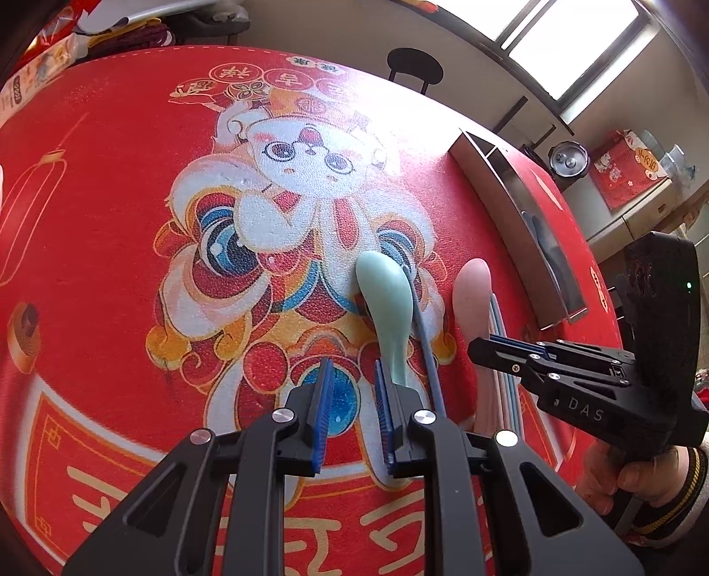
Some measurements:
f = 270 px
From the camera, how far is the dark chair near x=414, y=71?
0.700 m

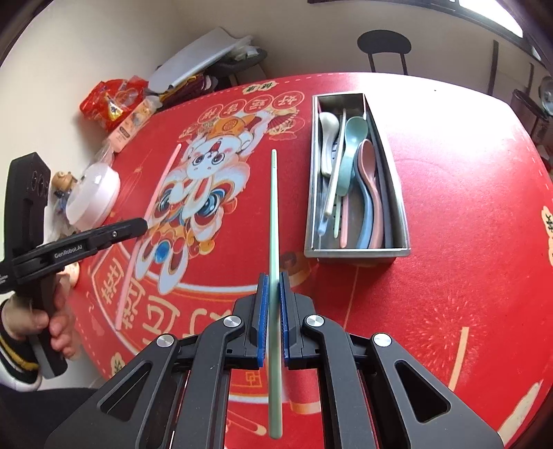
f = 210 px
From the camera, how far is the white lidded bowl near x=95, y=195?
0.389 m

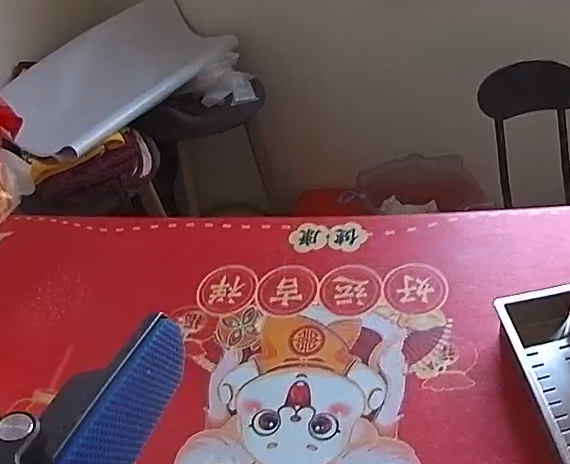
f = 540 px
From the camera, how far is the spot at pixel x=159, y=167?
1.178 m

